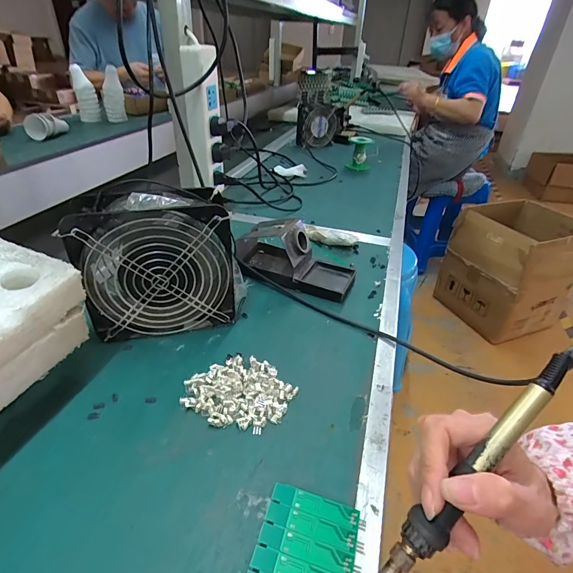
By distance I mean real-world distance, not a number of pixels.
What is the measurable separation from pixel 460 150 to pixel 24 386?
6.241 ft

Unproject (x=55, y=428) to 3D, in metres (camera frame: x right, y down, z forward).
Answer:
(-0.197, 0.121, 0.306)

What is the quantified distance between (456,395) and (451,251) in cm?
64.9

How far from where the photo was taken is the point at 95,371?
1.176 feet

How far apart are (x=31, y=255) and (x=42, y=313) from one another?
0.064 m

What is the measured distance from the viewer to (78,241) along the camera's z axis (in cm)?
32.4

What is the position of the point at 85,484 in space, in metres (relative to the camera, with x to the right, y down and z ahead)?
(-0.152, 0.149, 0.271)

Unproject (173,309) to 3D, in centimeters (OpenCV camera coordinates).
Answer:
(-12.2, 2.4, 38.8)

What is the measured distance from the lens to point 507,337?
1.553 m

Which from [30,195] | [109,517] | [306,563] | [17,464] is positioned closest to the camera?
[306,563]

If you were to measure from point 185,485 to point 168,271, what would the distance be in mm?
194

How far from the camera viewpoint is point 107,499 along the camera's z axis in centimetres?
26.3

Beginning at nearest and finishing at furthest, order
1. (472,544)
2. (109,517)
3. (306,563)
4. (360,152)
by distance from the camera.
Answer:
1. (472,544)
2. (306,563)
3. (109,517)
4. (360,152)

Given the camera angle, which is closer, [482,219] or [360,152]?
[360,152]

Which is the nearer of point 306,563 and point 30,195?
point 306,563

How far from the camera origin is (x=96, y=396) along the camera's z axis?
1.099 feet

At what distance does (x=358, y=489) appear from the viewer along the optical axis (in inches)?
10.76

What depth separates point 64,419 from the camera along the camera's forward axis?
31.4 centimetres

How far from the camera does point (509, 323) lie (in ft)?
4.975

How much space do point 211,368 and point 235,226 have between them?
325 millimetres

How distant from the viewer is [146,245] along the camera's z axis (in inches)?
13.48

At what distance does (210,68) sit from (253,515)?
1.935 feet

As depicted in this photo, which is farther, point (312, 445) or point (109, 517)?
point (312, 445)
